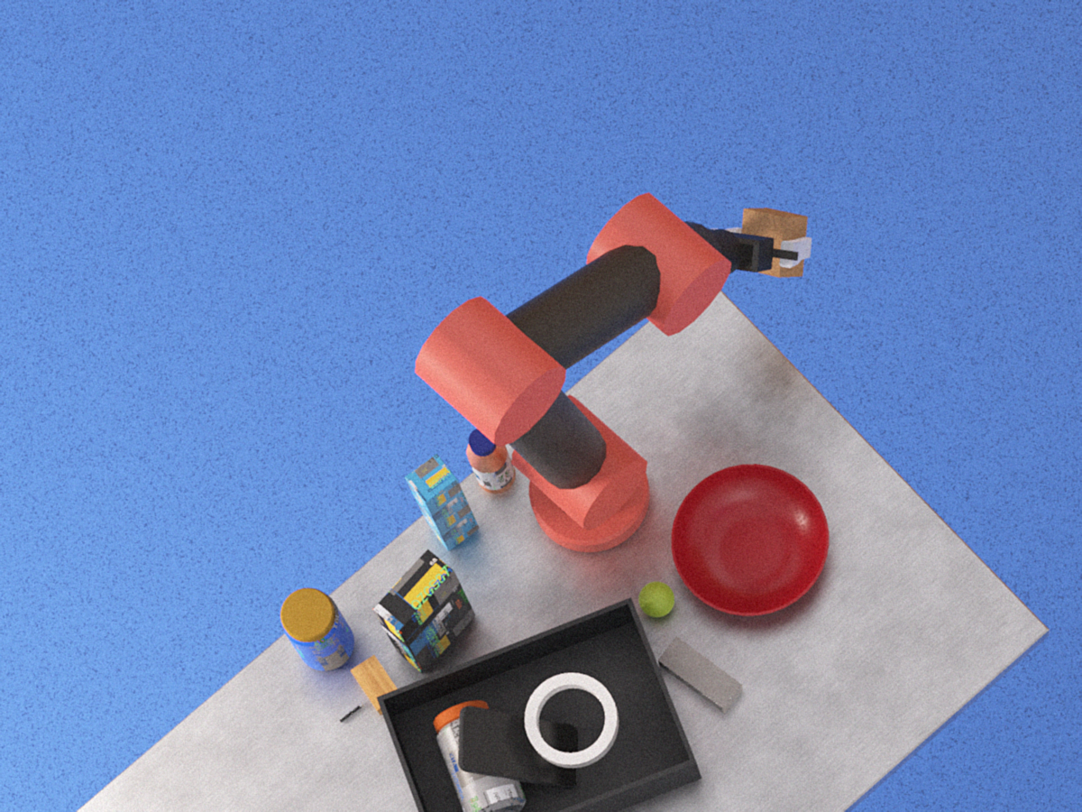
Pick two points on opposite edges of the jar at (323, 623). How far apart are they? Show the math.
Physical span ≈ 6.3 cm
Edges: (293, 644), (341, 612)
Span in pixels = √((341 − 293)² + (644 − 612)²) = 58 px
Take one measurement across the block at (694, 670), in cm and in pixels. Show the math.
Physical span ≈ 9.4 cm
Edges: (666, 649), (734, 700)
Span in pixels = √((734 − 666)² + (700 − 649)²) = 85 px
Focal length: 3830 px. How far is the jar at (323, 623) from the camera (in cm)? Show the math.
Depth = focal length × physical span ÷ span in pixels = 3830 × 6.3 ÷ 58 = 416.0 cm
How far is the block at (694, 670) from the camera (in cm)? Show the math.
Depth = focal length × physical span ÷ span in pixels = 3830 × 9.4 ÷ 85 = 423.6 cm
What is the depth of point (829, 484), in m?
4.297
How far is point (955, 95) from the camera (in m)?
5.251
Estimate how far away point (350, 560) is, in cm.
513.7
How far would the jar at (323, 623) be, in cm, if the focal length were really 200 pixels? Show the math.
Depth = focal length × physical span ÷ span in pixels = 200 × 6.3 ÷ 58 = 21.7 cm
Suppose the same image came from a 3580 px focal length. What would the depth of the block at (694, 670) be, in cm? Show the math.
Depth = focal length × physical span ÷ span in pixels = 3580 × 9.4 ÷ 85 = 395.9 cm
